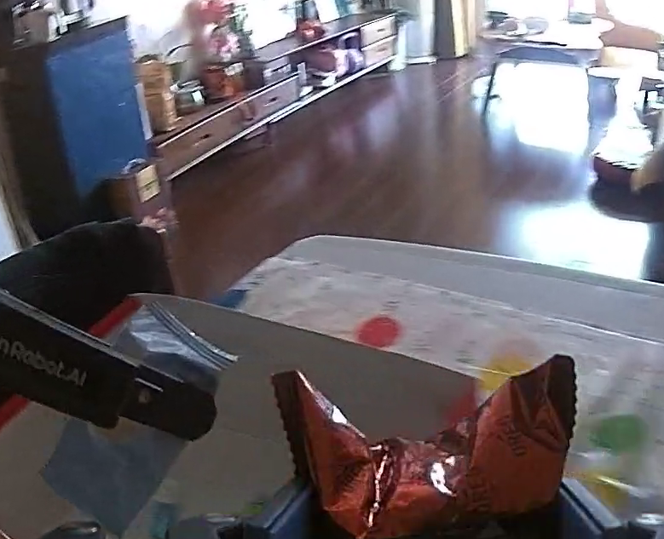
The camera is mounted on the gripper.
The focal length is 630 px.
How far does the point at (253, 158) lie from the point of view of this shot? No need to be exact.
328 cm.

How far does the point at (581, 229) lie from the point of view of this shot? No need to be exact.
229 cm.

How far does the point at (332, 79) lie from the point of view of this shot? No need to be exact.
372 cm.

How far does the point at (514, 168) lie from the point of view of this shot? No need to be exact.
285 cm.

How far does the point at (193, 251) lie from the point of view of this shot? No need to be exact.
248 cm.

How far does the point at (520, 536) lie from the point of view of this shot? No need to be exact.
11 cm.

